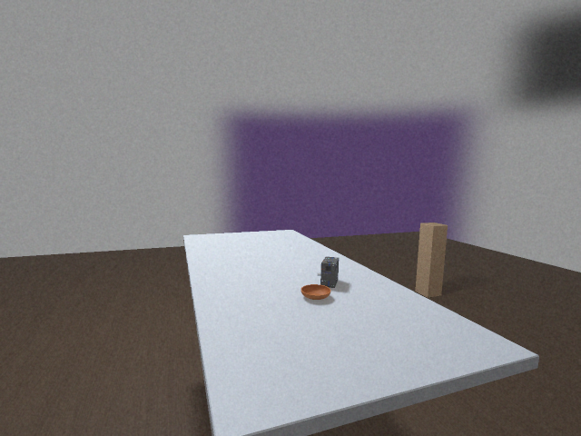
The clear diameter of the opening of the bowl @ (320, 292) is 0.081m.
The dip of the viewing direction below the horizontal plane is 8 deg.
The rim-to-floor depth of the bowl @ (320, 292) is 0.021m.
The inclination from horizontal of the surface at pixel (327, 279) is 90 deg.
